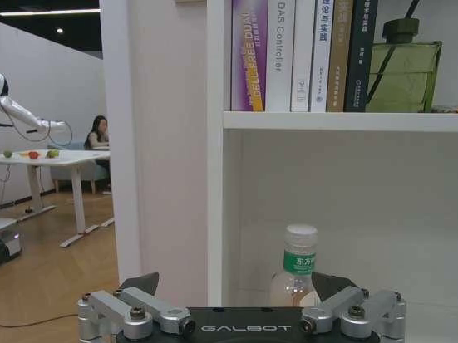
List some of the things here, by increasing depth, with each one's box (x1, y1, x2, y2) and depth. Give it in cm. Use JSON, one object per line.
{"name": "black book", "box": [344, 0, 378, 112], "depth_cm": 35.7}
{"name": "brown book", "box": [327, 0, 353, 112], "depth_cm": 36.0}
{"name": "white book", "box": [291, 0, 316, 112], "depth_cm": 36.7}
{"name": "white book", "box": [310, 0, 334, 112], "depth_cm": 36.9}
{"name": "white book", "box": [265, 0, 296, 112], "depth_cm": 37.4}
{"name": "purple book", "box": [231, 0, 268, 111], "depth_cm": 38.4}
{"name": "green glass bottle", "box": [367, 18, 442, 112], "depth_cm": 41.6}
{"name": "clear plastic bottle", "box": [270, 224, 320, 306], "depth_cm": 41.6}
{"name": "light blue sofa", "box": [47, 141, 109, 194], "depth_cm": 477.9}

